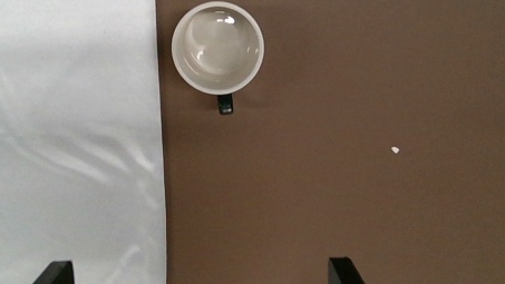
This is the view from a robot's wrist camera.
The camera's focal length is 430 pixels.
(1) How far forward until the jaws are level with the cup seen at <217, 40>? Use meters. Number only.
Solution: 0.374
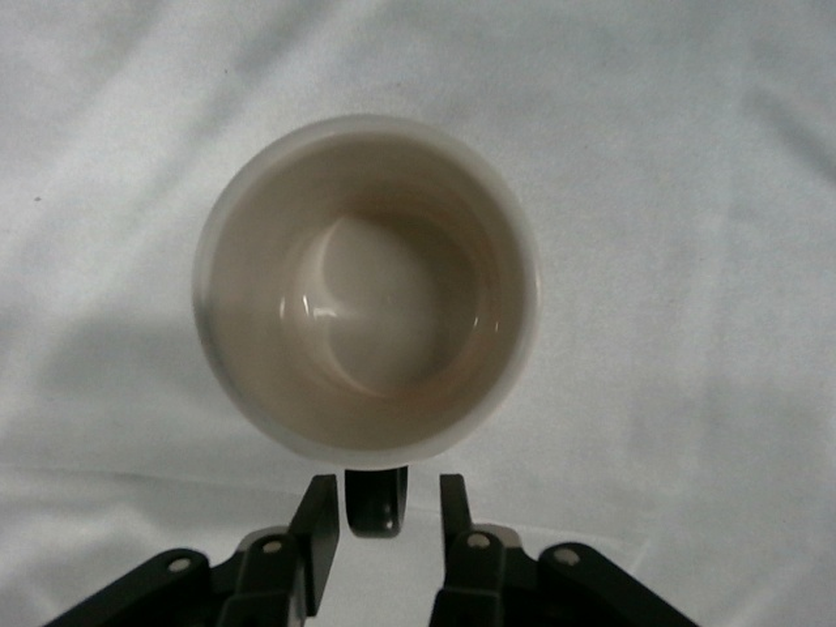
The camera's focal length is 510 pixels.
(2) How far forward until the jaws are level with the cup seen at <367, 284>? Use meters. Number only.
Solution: 0.065
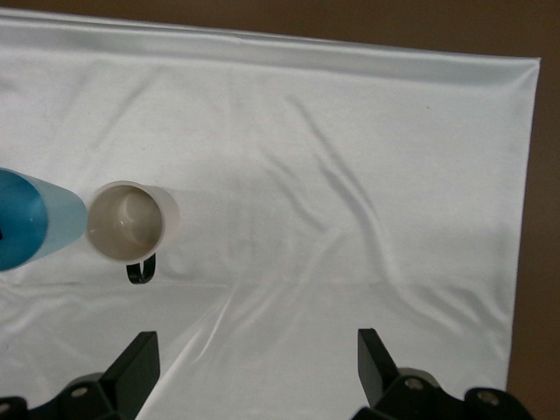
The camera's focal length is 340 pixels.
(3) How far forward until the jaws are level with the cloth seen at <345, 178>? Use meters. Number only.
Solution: 0.319
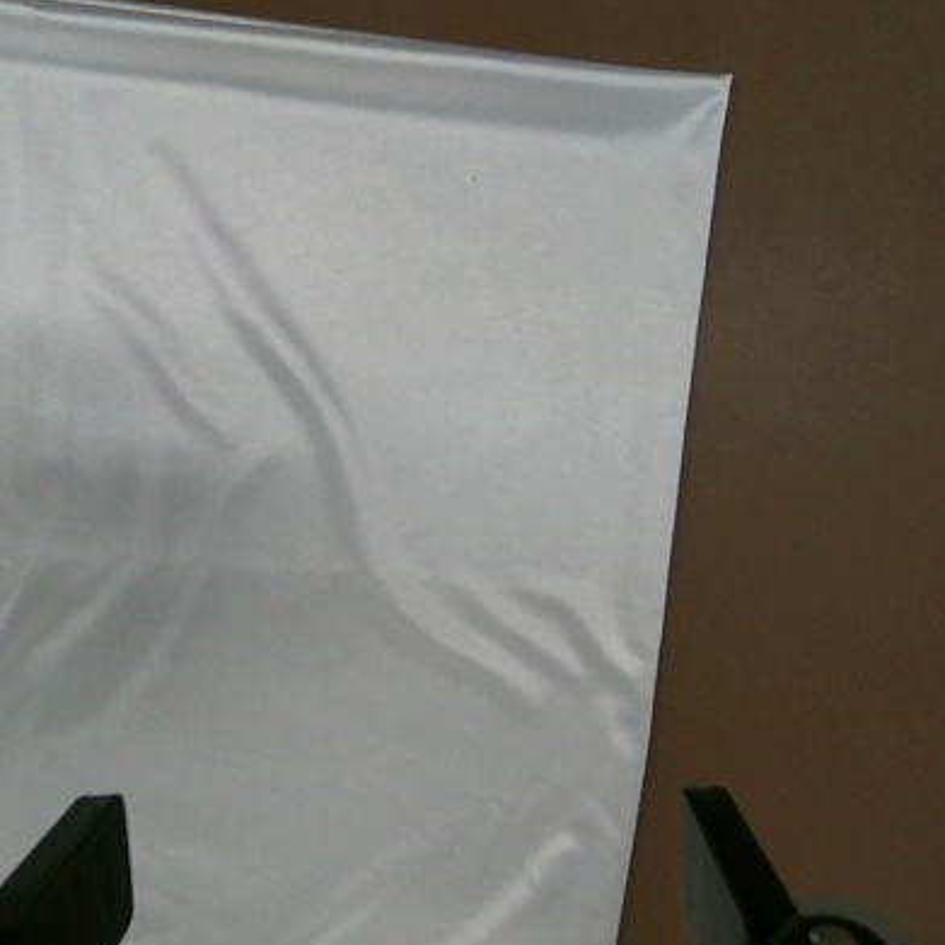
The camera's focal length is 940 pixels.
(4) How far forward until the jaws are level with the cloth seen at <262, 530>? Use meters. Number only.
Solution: 0.429
